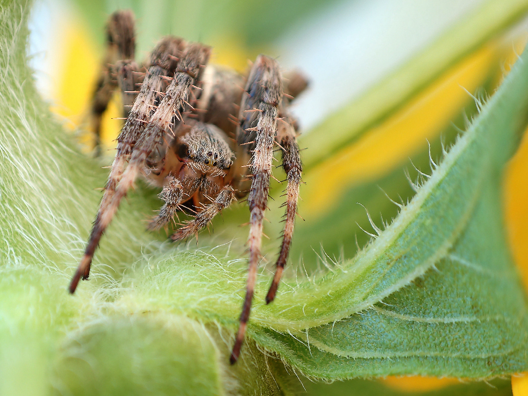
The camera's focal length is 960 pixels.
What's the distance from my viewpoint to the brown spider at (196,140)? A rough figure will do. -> About 5 cm.
